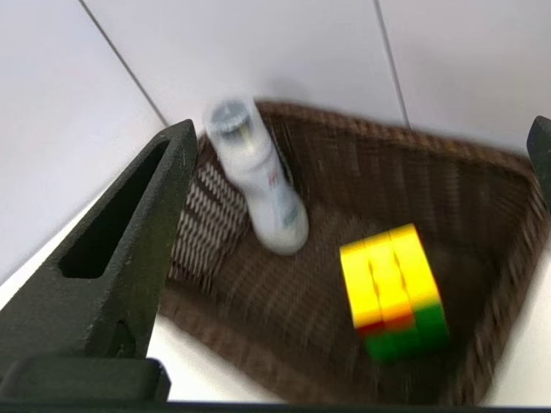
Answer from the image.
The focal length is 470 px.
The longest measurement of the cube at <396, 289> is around 0.086 m.
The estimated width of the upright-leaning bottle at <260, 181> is 0.042 m.
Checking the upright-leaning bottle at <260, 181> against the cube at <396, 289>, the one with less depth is the cube.
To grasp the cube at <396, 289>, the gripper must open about 0.055 m.
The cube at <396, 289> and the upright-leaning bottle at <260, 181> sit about 0.132 m from each other.
